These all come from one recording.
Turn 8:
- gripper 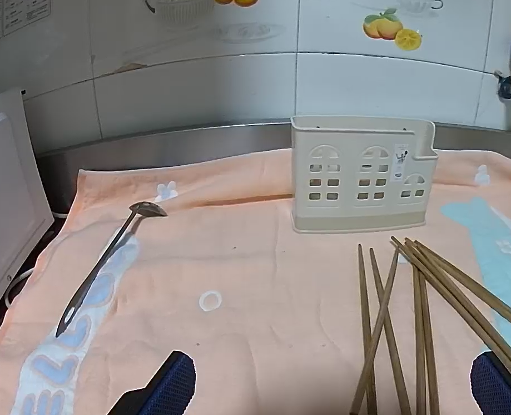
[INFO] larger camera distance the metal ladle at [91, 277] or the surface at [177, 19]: The surface at [177, 19].
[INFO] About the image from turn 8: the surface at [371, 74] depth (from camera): 49.6 centimetres.
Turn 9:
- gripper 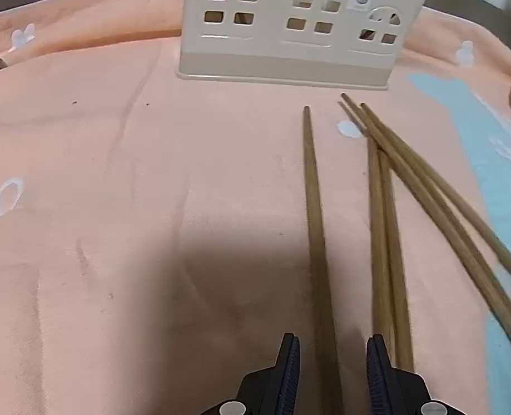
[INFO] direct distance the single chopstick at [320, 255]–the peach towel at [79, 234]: 11.8 centimetres.
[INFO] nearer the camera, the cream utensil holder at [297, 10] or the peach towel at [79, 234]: The peach towel.
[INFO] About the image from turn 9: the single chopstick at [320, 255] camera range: 15.7 centimetres.
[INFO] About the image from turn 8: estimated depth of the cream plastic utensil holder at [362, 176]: 40.6 centimetres.
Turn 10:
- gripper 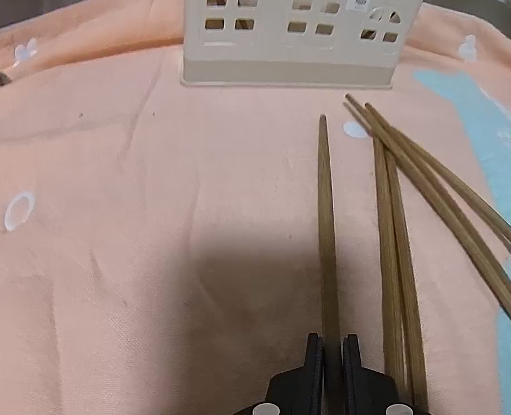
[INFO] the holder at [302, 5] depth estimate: 22.3 centimetres.
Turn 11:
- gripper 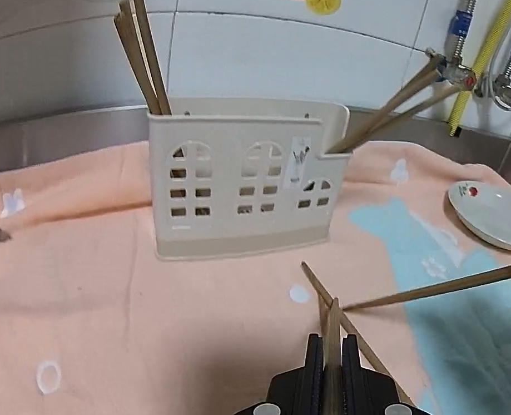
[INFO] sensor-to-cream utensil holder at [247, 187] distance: 30.5 centimetres.
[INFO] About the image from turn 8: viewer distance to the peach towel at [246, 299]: 34.7 centimetres.
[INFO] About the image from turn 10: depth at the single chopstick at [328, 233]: 16.9 centimetres.
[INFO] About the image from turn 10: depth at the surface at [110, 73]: 28.0 centimetres.
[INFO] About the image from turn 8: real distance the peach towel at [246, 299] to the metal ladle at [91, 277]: 19.7 centimetres.
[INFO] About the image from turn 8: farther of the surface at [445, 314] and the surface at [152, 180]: The surface at [152, 180].
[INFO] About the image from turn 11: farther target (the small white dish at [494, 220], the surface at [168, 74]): The small white dish at [494, 220].
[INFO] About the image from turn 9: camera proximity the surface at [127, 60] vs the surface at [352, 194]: The surface at [352, 194].
